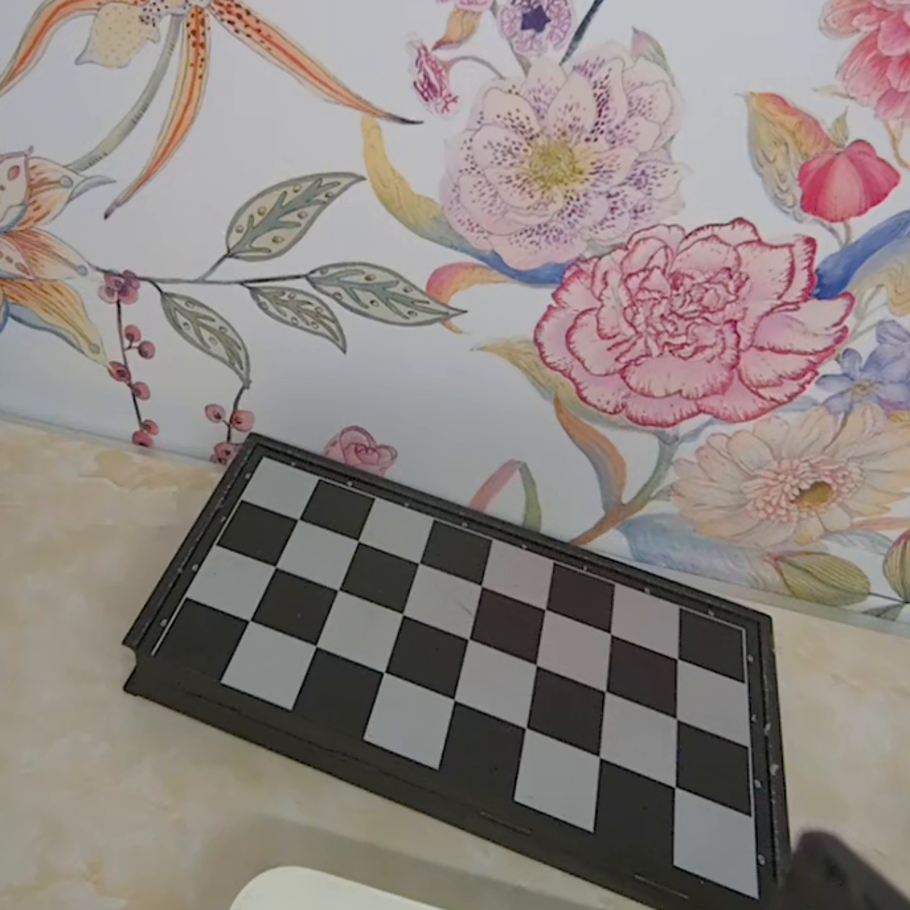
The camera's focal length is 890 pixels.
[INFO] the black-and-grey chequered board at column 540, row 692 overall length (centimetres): 31.0
